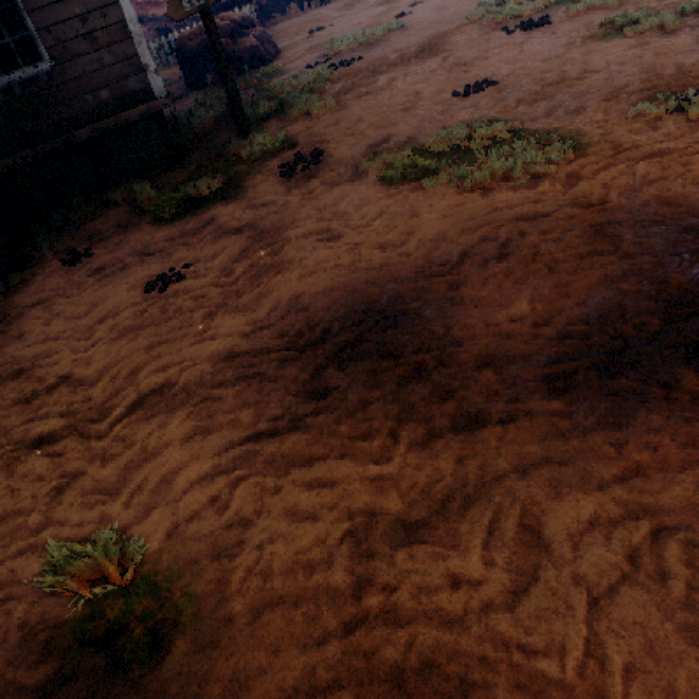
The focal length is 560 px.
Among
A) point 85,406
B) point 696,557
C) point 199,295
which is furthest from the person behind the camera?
point 199,295

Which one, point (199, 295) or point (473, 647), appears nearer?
point (473, 647)

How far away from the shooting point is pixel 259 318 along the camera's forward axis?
4.49m

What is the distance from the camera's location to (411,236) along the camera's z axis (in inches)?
202

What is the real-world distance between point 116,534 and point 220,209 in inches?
197

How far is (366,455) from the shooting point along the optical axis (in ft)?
9.74

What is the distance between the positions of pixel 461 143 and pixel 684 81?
237 centimetres

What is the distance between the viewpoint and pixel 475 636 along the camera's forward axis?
205cm

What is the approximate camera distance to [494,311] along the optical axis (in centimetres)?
388

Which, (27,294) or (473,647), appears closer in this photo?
(473,647)

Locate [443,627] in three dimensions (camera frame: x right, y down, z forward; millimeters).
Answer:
(359, 1080, 2108)

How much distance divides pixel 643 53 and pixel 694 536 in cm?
765

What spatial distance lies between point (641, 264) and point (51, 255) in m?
6.77

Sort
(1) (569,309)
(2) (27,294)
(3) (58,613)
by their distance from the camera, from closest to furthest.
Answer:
(3) (58,613)
(1) (569,309)
(2) (27,294)

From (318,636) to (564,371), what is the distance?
6.48 ft

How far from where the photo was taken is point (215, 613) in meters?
2.35

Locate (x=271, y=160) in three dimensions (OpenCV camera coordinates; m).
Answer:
(-1.11, -2.57, 8.02)

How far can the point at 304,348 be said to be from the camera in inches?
157

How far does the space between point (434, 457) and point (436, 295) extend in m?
1.64

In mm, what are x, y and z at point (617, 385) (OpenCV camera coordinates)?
(1393, 206, 3066)

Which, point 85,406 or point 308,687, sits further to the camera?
point 85,406

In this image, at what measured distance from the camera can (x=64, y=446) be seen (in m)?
3.64

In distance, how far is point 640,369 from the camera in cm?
314
